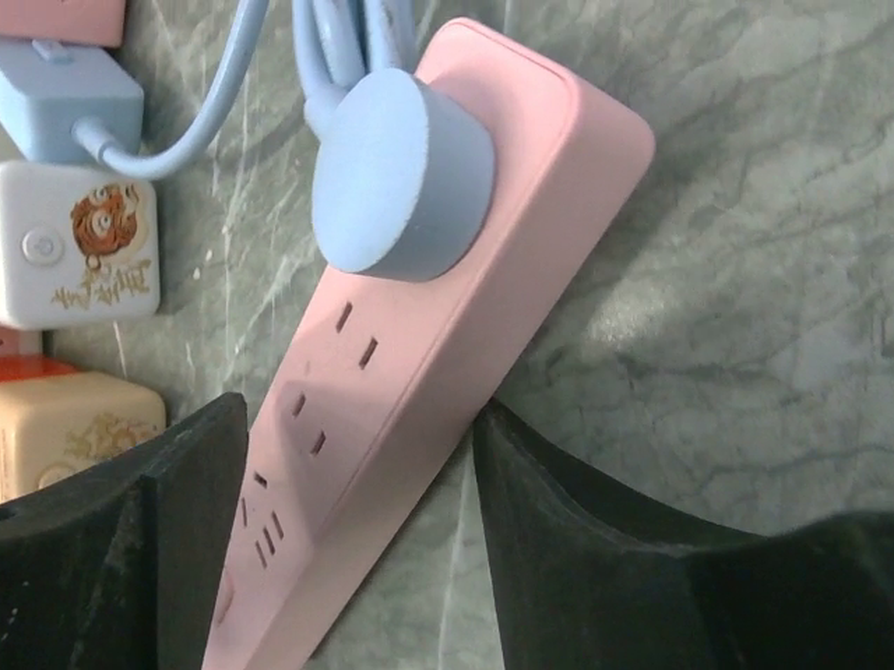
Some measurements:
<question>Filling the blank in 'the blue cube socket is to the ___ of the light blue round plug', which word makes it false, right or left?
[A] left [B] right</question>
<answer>B</answer>
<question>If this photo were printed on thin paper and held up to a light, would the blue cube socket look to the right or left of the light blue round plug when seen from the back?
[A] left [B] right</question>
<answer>B</answer>
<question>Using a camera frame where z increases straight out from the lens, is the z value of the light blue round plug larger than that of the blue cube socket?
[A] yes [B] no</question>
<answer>B</answer>
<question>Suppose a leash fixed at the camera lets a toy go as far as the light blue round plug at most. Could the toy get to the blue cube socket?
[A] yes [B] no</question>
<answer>B</answer>
